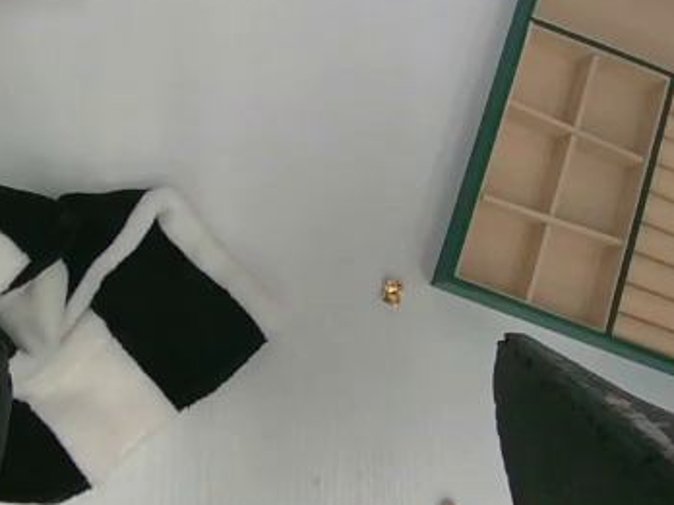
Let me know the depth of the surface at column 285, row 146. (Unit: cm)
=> approximately 43.2 centimeters
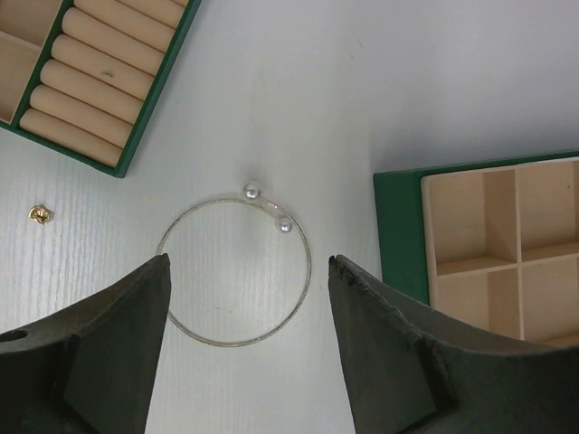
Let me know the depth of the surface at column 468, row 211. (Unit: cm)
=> approximately 31.2 centimeters
